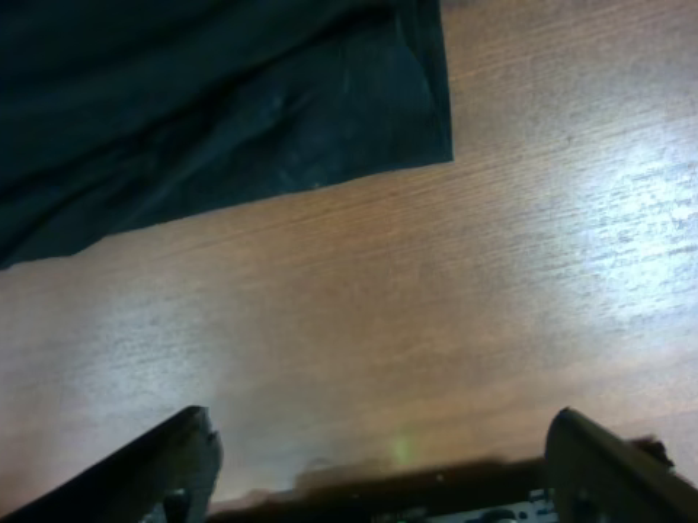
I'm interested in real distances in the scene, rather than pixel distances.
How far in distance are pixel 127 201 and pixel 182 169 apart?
0.119ft

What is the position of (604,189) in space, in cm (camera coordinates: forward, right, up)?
(22.9, 12.9, 3.6)

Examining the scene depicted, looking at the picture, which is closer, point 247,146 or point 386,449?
point 247,146

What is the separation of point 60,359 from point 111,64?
8.12 inches

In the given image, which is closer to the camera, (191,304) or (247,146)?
(247,146)

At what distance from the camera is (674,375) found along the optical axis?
0.29 metres

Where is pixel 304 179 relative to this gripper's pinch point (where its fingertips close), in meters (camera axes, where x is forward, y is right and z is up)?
(0.131, -0.027, 0.073)

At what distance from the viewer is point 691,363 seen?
0.939 ft

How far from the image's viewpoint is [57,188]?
0.799 feet

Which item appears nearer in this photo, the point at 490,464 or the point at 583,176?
the point at 583,176

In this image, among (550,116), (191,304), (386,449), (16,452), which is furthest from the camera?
(16,452)

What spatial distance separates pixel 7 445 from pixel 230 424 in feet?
0.59

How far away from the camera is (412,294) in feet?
0.90

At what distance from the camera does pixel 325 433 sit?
0.35m

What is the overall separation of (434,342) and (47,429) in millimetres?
298

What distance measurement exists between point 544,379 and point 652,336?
7.1cm

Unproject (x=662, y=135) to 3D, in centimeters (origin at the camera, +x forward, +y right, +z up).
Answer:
(21.2, 14.9, 6.0)

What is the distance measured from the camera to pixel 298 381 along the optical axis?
1.047ft

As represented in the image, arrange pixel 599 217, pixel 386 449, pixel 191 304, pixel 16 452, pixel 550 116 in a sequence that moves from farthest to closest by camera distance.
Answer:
pixel 16 452 > pixel 386 449 > pixel 191 304 > pixel 599 217 > pixel 550 116

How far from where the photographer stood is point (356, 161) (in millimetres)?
221

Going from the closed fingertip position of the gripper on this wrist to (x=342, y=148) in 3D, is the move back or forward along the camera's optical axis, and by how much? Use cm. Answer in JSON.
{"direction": "forward", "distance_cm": 12.3}

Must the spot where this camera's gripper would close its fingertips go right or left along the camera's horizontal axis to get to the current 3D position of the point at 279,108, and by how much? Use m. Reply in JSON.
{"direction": "left", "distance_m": 0.037}

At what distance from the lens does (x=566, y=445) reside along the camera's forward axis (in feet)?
0.28

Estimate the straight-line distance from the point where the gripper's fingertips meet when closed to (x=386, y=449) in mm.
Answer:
280

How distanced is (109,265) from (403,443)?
23.2 cm

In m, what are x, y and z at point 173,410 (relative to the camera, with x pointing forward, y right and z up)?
(0.345, -0.124, -0.106)

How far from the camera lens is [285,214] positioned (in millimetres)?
252
